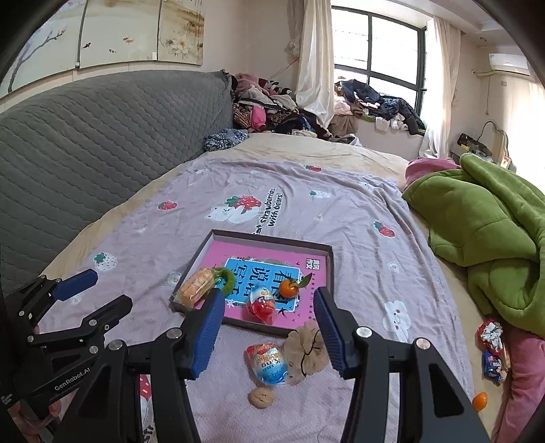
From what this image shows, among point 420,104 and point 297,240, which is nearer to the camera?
point 297,240

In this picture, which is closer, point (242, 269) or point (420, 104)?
point (242, 269)

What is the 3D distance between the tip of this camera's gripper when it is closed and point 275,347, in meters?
0.193

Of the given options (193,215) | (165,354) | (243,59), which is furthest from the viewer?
(243,59)

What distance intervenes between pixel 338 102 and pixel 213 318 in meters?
2.700

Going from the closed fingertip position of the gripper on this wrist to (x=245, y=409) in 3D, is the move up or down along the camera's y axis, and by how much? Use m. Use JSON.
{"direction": "down", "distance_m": 0.209}

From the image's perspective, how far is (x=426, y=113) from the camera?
200.4cm

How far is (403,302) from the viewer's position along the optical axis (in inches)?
14.79

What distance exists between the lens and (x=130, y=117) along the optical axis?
664mm

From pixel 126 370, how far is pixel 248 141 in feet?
4.915

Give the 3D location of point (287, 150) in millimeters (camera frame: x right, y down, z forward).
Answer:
(106, -538, 1198)

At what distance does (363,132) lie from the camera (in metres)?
2.247

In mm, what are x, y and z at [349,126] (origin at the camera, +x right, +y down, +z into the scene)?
(988, -1395, 2207)

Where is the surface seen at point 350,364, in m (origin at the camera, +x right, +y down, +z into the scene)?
(0.030, 0.047, 0.063)

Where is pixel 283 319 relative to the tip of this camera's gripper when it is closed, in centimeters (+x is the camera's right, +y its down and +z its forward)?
(2.2, 11.1, 23.2)

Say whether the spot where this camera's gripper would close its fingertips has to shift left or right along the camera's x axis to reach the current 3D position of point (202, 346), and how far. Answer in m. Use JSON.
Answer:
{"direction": "left", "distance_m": 0.029}

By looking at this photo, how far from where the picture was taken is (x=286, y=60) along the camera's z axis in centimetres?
184.1

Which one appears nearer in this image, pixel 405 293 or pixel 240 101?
pixel 405 293

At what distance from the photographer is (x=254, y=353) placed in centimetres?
27.6

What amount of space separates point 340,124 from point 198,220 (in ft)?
7.692

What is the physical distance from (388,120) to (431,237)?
2.374 metres

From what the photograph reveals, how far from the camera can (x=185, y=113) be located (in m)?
1.017

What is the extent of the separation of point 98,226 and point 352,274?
0.804 meters

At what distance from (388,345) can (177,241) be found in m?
0.536

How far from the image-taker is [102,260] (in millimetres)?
428

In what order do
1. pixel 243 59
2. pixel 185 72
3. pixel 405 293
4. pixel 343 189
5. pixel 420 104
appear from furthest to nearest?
pixel 420 104 > pixel 243 59 > pixel 185 72 > pixel 343 189 > pixel 405 293

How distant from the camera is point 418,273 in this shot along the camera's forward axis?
43.2 cm
